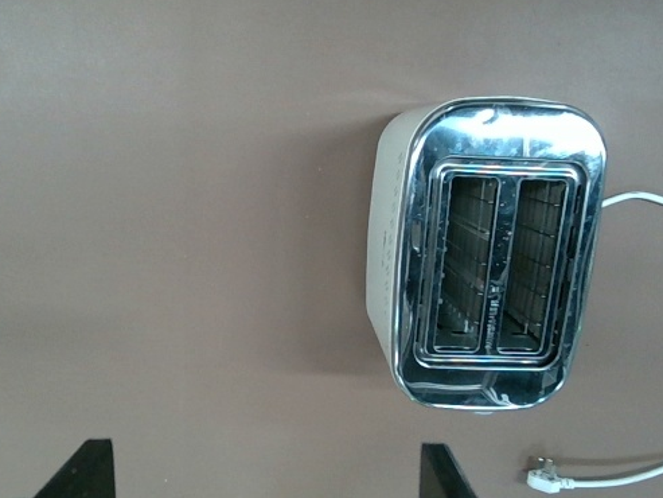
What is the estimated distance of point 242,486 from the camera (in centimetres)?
63.4

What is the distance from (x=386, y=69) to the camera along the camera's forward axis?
1.779ft

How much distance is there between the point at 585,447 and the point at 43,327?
67.1cm

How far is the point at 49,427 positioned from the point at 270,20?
0.527m

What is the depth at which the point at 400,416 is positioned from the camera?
24.75 inches

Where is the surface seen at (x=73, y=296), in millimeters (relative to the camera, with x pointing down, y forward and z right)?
(54, 566, -290)

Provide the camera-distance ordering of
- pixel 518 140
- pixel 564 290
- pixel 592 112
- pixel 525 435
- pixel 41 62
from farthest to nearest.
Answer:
pixel 525 435
pixel 592 112
pixel 41 62
pixel 564 290
pixel 518 140

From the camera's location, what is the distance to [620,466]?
66.7cm

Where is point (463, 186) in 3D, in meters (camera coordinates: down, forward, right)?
(-0.051, 0.437, 0.108)

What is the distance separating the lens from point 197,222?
560 mm

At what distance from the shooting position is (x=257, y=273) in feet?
1.894

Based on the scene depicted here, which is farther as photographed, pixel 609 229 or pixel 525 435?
pixel 525 435

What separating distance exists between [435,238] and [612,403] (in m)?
0.413

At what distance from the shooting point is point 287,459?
0.630m

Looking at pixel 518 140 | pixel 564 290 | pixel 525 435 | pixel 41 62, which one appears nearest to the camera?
pixel 518 140

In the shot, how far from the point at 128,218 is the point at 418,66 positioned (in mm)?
346

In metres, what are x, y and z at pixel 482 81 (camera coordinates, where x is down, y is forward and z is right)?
(-0.174, 0.553, 0.156)

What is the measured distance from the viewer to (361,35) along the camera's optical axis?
533 mm

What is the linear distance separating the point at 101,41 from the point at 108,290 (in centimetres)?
26.1

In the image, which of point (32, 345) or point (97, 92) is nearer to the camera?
point (97, 92)

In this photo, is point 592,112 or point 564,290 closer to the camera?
point 564,290

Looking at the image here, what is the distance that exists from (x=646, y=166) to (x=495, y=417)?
0.334m

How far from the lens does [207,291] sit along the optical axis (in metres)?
0.577
